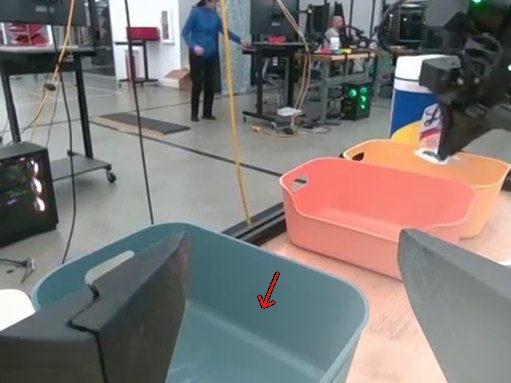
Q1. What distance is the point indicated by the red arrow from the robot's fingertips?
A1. 9.1 in

